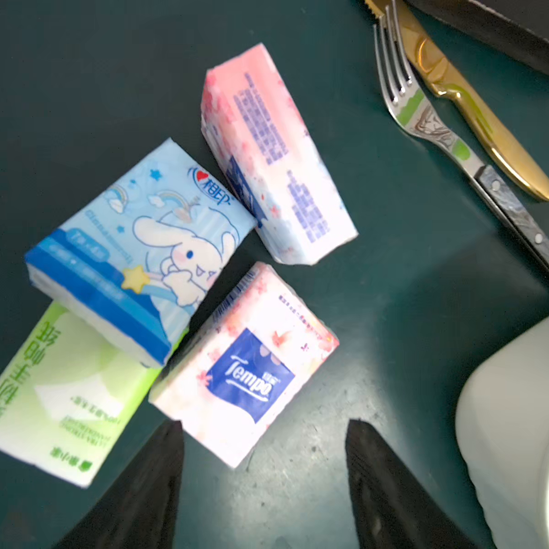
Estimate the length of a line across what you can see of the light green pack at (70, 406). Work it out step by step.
Real size: about 4.8 cm
Edge pixels: (8, 365), (117, 437)
Apparent size = sqrt((117 - 8)^2 + (437 - 365)^2) = 131 px
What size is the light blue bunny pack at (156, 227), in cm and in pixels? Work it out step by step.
Real size: about 6.8 cm
Edge pixels: (86, 321), (201, 168)
Apparent size = sqrt((201 - 86)^2 + (321 - 168)^2) = 191 px
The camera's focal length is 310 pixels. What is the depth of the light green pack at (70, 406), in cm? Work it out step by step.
Distance = focal length * real size / apparent size = 310 * 4.8 / 131 = 11.4 cm
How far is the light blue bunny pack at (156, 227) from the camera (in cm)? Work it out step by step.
Distance = focal length * real size / apparent size = 310 * 6.8 / 191 = 11.0 cm
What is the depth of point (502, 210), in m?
0.188
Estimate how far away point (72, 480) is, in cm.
12.2
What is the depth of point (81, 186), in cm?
14.3
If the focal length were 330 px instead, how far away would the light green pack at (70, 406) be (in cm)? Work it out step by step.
Distance = focal length * real size / apparent size = 330 * 4.8 / 131 = 12.1 cm
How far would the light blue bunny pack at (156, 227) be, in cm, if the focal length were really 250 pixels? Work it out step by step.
Distance = focal length * real size / apparent size = 250 * 6.8 / 191 = 8.9 cm
